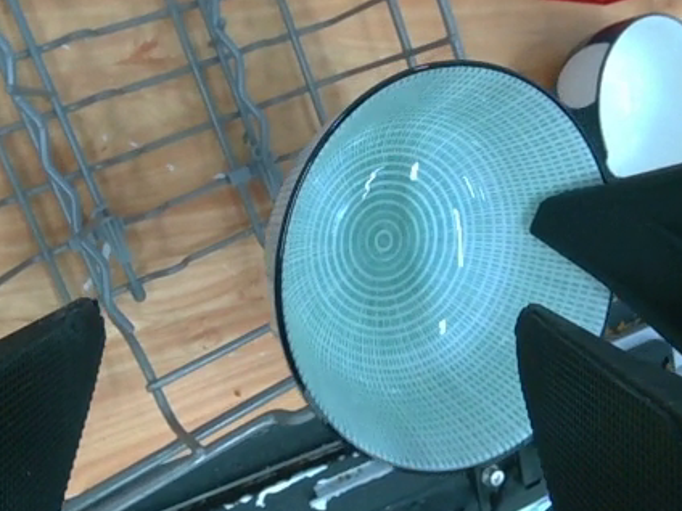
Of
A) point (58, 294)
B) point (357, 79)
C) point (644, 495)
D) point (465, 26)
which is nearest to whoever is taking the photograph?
point (644, 495)

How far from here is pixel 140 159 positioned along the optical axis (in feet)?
1.097

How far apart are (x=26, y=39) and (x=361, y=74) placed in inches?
7.05

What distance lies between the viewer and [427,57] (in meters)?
0.416

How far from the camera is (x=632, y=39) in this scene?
0.429 metres

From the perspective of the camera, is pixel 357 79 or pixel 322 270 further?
pixel 357 79

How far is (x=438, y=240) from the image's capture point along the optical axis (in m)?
0.231

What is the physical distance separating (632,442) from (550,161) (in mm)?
129

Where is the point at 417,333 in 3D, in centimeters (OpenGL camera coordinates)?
(2.4, -2.5, -22.6)

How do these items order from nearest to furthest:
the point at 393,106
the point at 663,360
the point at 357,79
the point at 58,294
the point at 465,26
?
the point at 393,106 → the point at 58,294 → the point at 357,79 → the point at 465,26 → the point at 663,360

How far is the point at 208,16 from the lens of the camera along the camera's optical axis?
342mm

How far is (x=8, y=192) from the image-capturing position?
1.003ft

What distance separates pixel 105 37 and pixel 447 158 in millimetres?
191

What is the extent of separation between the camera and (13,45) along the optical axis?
0.301 meters

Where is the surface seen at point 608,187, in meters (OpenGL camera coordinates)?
(0.077, 0.020, -0.202)

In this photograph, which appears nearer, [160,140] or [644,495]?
[644,495]

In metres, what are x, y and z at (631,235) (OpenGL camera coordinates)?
(0.082, 0.006, -0.200)

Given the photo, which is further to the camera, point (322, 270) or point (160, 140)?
point (160, 140)

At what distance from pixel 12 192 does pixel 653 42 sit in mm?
384

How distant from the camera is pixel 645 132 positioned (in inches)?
18.32

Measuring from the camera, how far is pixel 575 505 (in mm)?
118

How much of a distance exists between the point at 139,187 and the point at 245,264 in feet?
0.225
